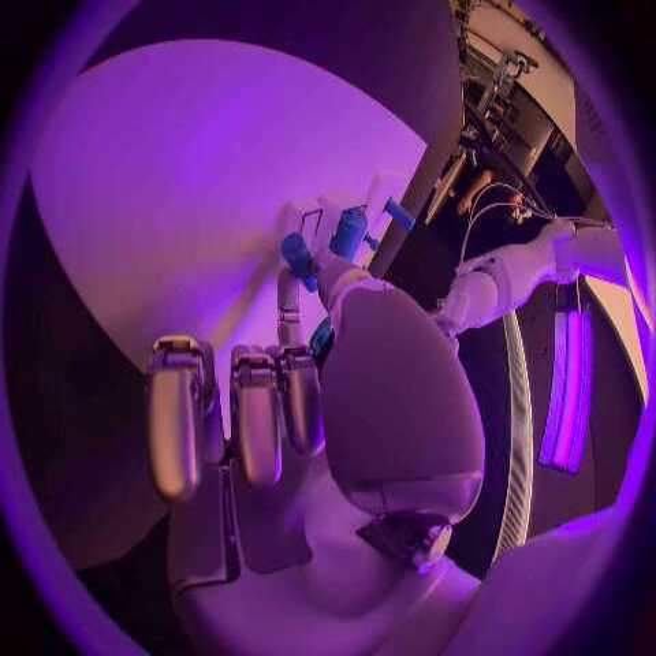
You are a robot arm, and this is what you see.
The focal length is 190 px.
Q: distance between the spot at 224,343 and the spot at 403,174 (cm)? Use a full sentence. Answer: The distance separating the spot at 224,343 and the spot at 403,174 is roughly 27.5 centimeters.
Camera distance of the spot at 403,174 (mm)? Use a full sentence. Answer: The range from the camera to the spot at 403,174 is 212 millimeters.
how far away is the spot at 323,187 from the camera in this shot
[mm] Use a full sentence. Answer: Relative to the camera, the spot at 323,187 sits at a depth of 116 millimeters.
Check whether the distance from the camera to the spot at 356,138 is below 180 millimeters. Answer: yep
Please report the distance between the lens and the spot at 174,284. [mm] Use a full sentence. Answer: From where the picture was taken, the spot at 174,284 is about 71 millimeters away.
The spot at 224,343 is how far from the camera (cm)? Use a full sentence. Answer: The distance between the lens and the spot at 224,343 is 13.1 centimeters.
